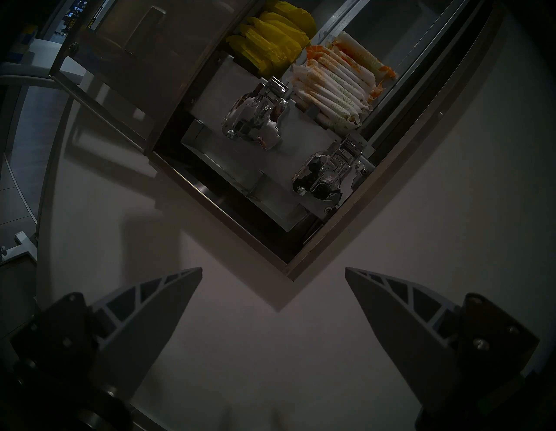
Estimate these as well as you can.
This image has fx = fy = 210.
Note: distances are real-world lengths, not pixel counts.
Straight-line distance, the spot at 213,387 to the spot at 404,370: 58 cm.
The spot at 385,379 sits 38 cm from the camera.
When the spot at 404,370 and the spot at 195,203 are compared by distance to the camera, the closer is the spot at 404,370.
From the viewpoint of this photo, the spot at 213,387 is 46 cm away.
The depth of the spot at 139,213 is 40 cm.
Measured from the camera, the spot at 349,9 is 24 cm away.
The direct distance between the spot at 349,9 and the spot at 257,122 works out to 21 cm.
